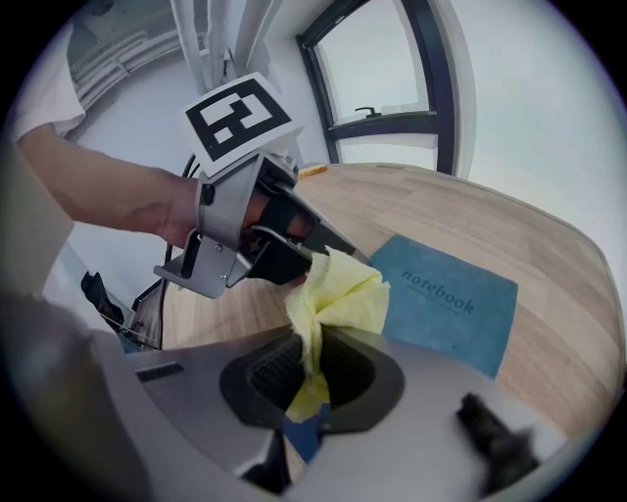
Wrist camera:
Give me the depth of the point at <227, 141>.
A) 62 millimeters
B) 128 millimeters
A
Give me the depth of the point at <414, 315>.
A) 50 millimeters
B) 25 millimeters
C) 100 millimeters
C
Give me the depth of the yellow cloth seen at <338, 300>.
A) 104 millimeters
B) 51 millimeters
A
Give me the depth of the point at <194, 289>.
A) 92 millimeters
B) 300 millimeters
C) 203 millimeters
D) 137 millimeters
A
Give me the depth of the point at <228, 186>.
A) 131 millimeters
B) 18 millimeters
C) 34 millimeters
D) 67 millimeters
D
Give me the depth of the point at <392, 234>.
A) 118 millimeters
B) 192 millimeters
B
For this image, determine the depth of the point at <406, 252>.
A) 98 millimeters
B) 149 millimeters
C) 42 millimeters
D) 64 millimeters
B
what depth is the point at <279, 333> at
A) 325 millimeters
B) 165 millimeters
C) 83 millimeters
C
